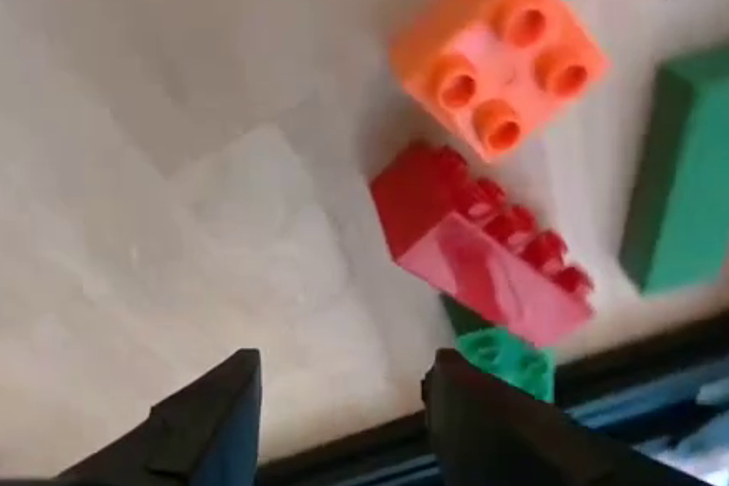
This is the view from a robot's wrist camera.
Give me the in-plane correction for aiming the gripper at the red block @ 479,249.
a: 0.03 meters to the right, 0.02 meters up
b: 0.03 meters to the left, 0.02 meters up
a
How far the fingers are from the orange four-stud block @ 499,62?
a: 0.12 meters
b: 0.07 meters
b
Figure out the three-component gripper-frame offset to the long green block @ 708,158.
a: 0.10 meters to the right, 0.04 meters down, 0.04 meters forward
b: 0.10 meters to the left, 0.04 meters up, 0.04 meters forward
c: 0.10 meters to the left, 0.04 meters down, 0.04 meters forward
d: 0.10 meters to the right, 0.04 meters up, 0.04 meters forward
d
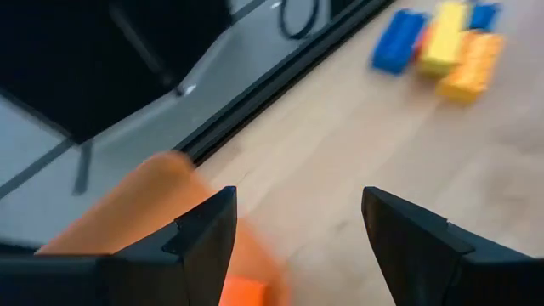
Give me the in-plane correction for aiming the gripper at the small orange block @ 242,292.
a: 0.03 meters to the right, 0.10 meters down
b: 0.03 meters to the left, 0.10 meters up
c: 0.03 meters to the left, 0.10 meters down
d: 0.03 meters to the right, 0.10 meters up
c
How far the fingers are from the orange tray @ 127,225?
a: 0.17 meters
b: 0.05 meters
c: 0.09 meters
a
